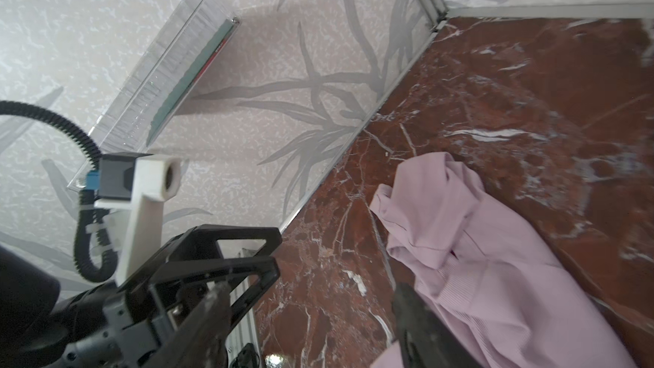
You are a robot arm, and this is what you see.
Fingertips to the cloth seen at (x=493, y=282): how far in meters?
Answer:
0.246 m
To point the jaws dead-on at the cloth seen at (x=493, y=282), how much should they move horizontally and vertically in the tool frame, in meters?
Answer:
right by 0.183 m, then down by 0.131 m
